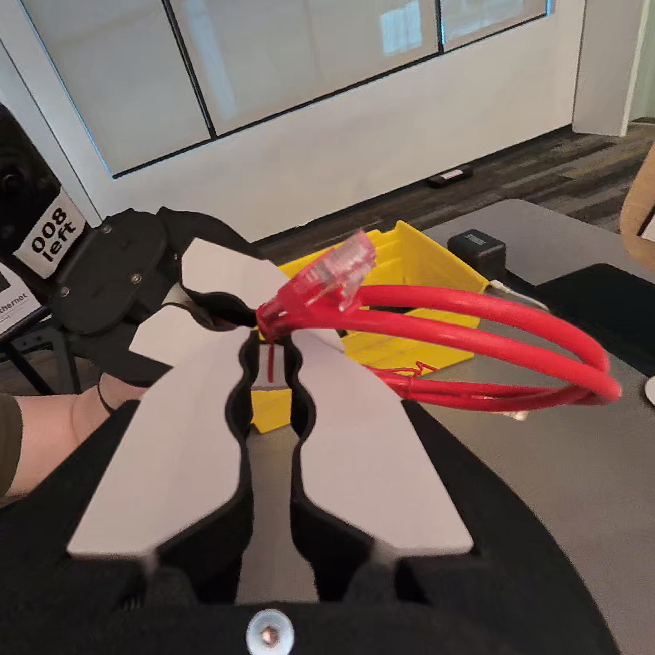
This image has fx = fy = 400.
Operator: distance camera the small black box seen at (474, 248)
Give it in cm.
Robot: 57.6 centimeters.
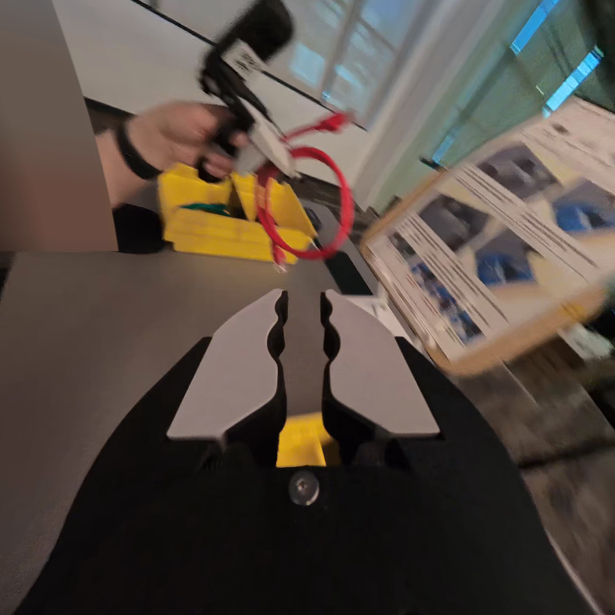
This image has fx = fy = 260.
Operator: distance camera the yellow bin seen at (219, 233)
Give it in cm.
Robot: 49.2 centimeters.
